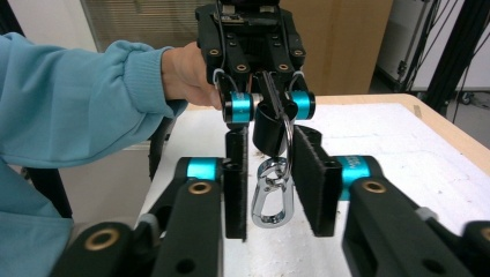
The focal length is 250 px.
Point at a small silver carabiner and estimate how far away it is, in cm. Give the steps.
Location: (281, 181)
Edges: (254, 192), (291, 192)
Size in pixels = 291 − 254 = 37 px
Real size ≈ 1.9 cm
Depth = focal length × real size / size in pixels = 250 × 1.9 / 37 = 12.8 cm
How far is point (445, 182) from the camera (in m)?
0.367
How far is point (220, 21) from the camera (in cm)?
16.9
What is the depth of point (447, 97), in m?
1.234
